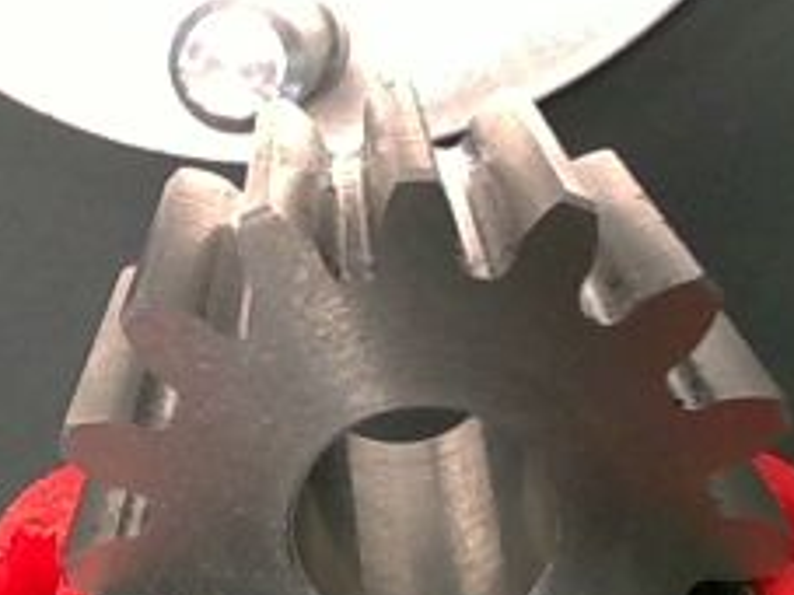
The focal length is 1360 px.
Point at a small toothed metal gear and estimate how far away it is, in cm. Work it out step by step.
Location: (295, 425)
Endpoints: (69, 422), (756, 479)
Apparent size = √((756 - 69)² + (479 - 422)²) = 689 px
Actual size ≈ 4.0 cm
Depth = focal length · actual size / apparent size = 1360 · 4.0 / 689 = 7.9 cm
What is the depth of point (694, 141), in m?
0.167
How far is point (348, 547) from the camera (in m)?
0.084
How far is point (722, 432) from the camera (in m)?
0.073
